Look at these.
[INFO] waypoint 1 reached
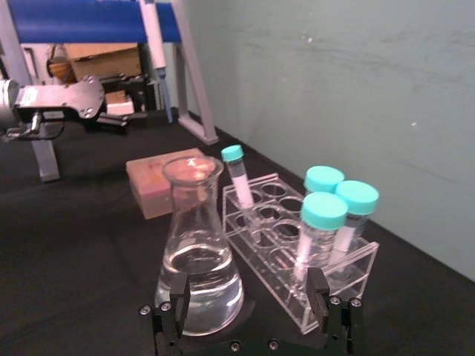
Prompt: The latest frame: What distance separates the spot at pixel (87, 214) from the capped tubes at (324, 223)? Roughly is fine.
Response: 0.33m

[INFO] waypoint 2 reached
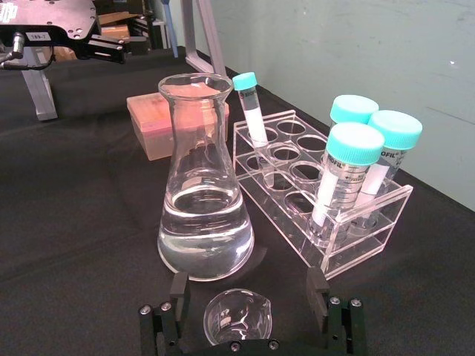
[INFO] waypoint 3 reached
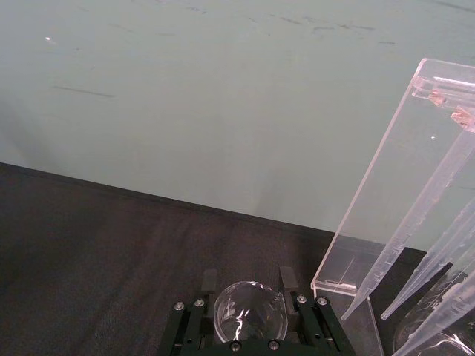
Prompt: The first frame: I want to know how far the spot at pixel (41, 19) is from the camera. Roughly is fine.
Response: 0.43m

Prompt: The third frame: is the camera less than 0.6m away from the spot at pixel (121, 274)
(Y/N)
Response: Y

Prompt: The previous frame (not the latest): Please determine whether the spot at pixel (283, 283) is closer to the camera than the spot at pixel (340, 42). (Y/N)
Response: Y

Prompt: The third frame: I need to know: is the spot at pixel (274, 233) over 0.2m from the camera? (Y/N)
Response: Y

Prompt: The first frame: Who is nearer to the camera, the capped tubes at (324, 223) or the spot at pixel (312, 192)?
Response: the capped tubes at (324, 223)

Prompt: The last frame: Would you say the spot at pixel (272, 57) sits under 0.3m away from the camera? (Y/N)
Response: N

